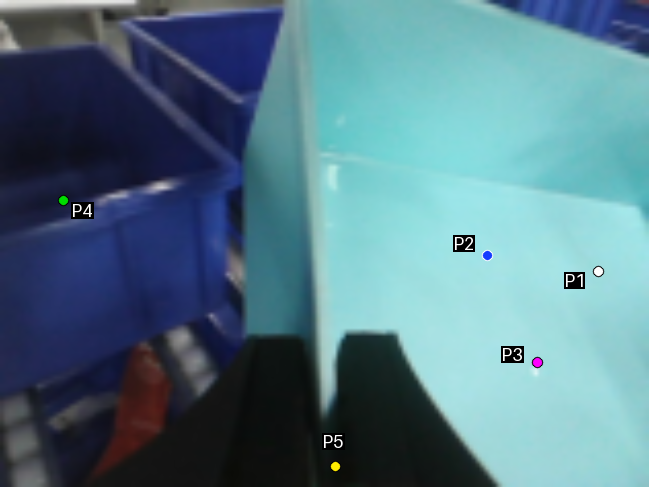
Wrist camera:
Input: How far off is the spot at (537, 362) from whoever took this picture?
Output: around 22.9 cm
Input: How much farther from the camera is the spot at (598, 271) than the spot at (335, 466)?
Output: around 19.2 cm
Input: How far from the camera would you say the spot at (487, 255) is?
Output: around 25.3 cm
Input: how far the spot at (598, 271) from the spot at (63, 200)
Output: around 67.8 cm
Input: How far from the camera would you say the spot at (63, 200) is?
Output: around 71.9 cm
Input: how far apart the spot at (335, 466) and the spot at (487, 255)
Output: around 18.8 cm
